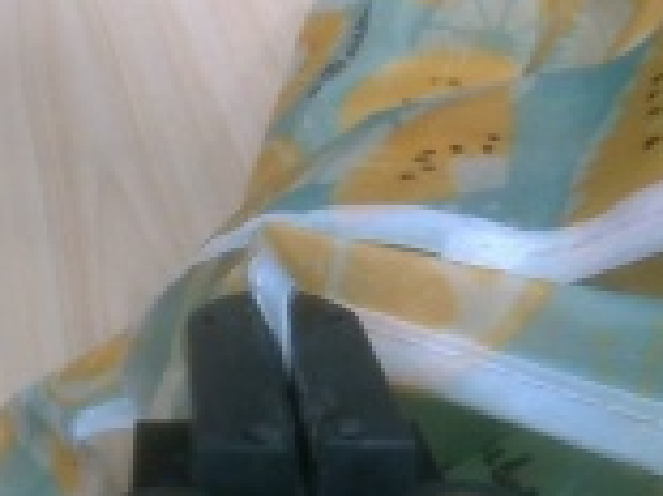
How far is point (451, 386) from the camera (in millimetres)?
116

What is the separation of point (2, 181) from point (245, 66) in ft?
0.30

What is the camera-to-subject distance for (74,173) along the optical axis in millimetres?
302

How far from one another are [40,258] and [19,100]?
2.94 inches

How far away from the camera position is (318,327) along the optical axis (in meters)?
0.11

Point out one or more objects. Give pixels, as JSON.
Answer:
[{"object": "white hem", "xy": [558, 378]}]

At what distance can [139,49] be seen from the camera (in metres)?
0.34

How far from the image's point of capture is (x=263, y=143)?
10.99 inches

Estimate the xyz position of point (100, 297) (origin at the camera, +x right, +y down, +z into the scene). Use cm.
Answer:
(-6.9, 1.5, 27.2)

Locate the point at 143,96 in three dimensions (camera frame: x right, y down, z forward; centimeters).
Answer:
(-6.6, -5.3, 32.1)

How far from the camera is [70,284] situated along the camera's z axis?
0.904ft

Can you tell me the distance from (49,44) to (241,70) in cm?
7.8

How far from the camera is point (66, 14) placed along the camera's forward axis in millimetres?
351

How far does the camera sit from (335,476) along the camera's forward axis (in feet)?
0.26
